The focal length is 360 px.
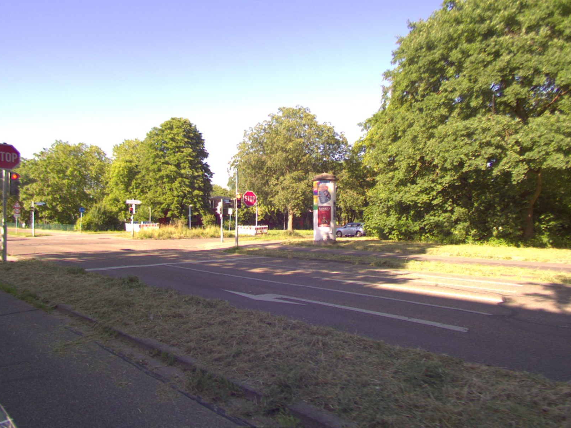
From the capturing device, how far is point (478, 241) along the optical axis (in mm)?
20221

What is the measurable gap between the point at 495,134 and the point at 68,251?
20.0 metres

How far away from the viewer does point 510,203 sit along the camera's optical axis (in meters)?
20.1

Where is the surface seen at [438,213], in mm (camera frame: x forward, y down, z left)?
(21717, -48, -8966)

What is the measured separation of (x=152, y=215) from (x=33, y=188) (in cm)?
1861

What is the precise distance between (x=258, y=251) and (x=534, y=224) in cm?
1427

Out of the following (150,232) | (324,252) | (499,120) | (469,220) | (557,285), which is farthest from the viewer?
(150,232)

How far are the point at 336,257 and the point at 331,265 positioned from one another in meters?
2.15

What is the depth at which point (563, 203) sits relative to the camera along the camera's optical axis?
2058 cm

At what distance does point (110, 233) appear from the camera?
4062cm

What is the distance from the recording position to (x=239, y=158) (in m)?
29.4

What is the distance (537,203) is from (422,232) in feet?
20.6

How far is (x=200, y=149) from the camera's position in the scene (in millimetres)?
58214

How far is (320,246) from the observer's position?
20.8 meters

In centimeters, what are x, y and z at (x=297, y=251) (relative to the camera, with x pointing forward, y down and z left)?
(1842, 185, -57)

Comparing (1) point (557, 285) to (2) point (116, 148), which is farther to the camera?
(2) point (116, 148)

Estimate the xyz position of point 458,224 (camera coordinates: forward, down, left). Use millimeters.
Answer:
(21229, 582, -9872)

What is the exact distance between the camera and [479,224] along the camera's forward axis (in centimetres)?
2103

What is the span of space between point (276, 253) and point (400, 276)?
310 inches

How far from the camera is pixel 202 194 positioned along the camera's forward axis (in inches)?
2096

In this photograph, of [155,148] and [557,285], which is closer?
[557,285]

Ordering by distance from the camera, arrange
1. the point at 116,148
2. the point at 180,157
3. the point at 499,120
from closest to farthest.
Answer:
the point at 499,120 → the point at 180,157 → the point at 116,148

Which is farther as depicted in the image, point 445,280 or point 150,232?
point 150,232
